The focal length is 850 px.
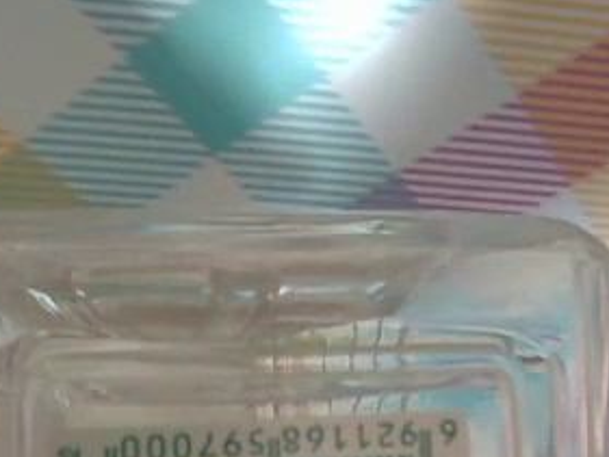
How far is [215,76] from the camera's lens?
535 millimetres

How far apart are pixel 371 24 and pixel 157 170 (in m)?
0.162

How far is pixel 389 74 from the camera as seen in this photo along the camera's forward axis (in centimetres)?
55.0

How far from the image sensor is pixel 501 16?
53.9 cm

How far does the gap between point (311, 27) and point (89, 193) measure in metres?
0.179

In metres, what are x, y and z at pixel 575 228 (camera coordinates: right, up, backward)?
(0.192, -0.002, -0.628)

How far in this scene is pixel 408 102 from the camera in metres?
0.563

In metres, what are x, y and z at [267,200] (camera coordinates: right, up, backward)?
(-0.026, 0.018, -0.587)

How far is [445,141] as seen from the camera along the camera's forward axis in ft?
1.908

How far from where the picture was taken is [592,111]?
1.917ft

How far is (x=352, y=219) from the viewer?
606 millimetres

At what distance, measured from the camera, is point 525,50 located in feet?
1.817

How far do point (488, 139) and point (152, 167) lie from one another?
222 millimetres

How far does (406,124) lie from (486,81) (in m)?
0.055

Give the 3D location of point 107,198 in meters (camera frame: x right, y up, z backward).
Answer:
(-0.132, 0.020, -0.570)

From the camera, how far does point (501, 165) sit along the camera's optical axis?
23.58 inches

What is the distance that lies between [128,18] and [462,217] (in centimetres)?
26.0
